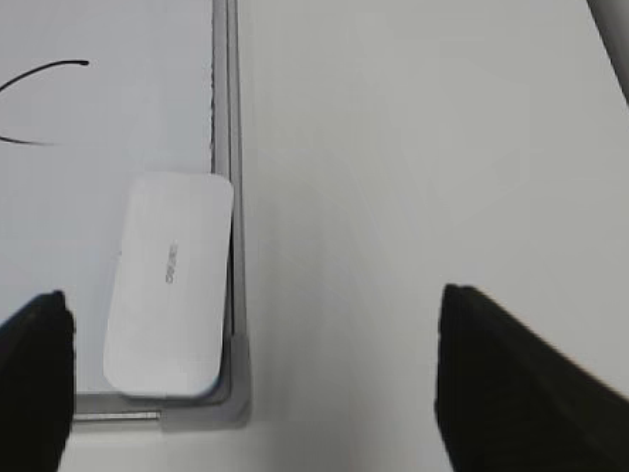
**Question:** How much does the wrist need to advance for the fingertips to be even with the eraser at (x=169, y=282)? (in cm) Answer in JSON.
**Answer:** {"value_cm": 22.2}

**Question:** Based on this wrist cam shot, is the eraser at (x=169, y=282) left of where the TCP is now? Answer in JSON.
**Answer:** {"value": true}

